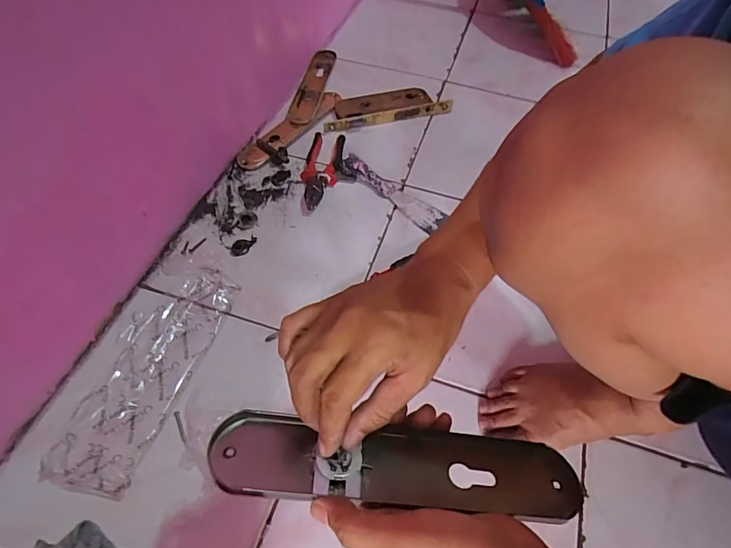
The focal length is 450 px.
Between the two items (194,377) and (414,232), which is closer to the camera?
(194,377)

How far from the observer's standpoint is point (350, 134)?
0.778m

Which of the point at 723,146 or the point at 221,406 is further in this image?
the point at 221,406

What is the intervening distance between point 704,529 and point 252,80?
86.5 centimetres

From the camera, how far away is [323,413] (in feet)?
0.880

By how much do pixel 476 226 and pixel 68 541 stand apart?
47.0 centimetres

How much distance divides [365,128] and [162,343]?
486mm

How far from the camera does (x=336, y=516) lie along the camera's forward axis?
25.0 centimetres

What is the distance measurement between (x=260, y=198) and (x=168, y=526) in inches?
17.49

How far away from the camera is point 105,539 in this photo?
0.428 metres

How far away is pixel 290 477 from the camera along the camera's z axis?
312 mm

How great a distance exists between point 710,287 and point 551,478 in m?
0.195

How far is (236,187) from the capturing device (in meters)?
0.705

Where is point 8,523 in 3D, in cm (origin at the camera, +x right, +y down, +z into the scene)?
(-34.8, 24.3, 43.8)

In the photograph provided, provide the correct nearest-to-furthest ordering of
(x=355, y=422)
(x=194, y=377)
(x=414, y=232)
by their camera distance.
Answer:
(x=355, y=422) → (x=194, y=377) → (x=414, y=232)

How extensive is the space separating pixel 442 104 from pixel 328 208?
31.7 cm

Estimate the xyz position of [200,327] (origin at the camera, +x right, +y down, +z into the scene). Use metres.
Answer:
(-0.204, 0.066, 0.553)

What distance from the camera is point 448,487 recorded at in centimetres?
30.0

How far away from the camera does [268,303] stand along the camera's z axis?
587mm

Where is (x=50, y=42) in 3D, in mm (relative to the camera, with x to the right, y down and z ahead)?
(-562, -413, 800)

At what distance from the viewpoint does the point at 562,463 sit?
0.321m

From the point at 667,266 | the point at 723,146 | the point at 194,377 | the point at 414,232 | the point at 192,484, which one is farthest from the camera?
the point at 414,232

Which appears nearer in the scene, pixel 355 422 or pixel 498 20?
pixel 355 422
